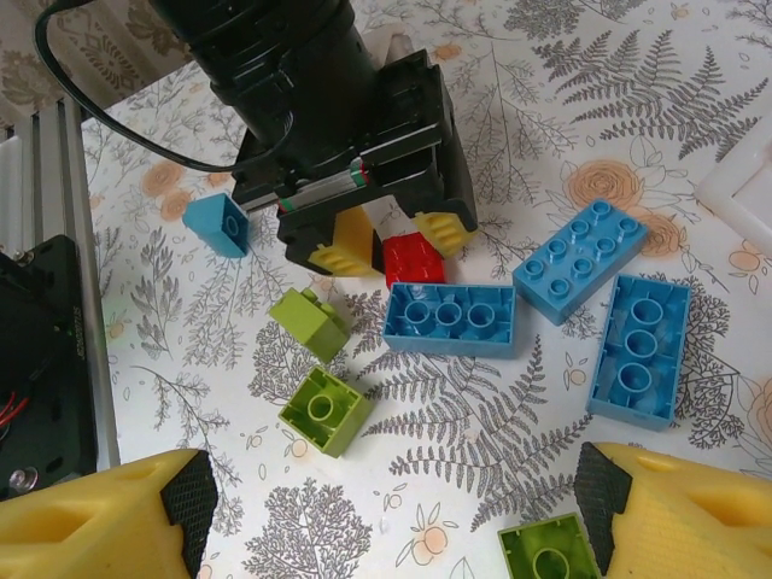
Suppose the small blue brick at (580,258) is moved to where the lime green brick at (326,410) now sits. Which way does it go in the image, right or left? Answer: Left
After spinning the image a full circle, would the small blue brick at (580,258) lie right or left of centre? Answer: Right
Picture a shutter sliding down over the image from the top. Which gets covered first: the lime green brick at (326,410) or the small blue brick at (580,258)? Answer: The small blue brick
